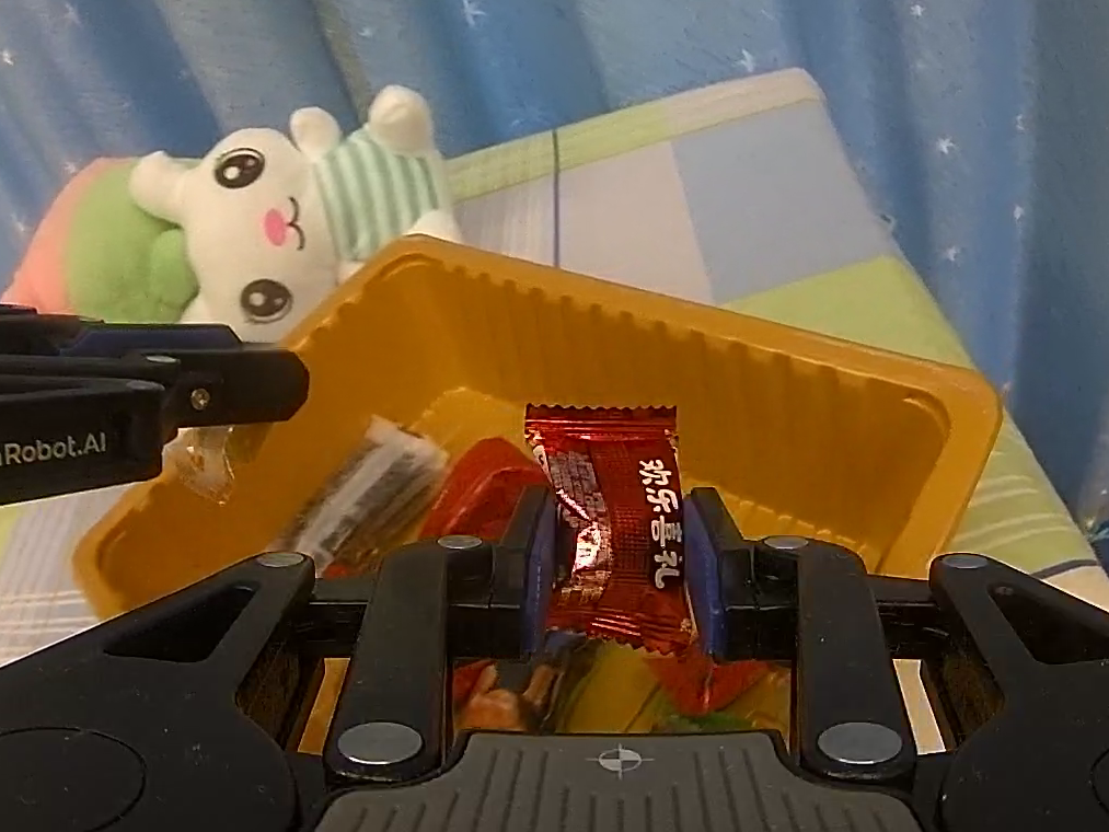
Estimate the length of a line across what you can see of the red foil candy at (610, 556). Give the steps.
Actual size ~ 4.3 cm
Opposite edges: (598, 408), (618, 640)
Size in the image = sqrt((618 - 598)**2 + (640 - 408)**2) = 233 px
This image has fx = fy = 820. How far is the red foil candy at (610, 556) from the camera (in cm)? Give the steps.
Distance = focal length * actual size / size in the image = 820 * 4.3 / 233 = 15.1 cm
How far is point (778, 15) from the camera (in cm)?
56.1
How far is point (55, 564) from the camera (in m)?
0.367
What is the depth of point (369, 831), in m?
0.047
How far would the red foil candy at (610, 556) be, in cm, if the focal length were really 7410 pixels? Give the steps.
Distance = focal length * actual size / size in the image = 7410 * 4.3 / 233 = 136.8 cm
